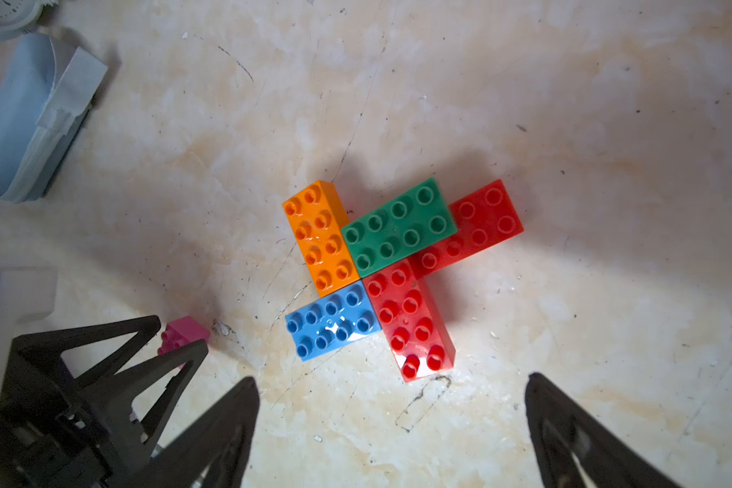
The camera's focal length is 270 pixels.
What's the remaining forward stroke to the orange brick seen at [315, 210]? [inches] Approximately 3.9 in.
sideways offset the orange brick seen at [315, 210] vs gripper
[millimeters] Left 46 mm.
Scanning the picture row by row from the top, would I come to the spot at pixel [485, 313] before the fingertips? Yep.
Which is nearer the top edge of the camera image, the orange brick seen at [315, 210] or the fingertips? The orange brick seen at [315, 210].
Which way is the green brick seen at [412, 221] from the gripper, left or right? Right.
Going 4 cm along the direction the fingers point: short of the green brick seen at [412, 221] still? Yep.
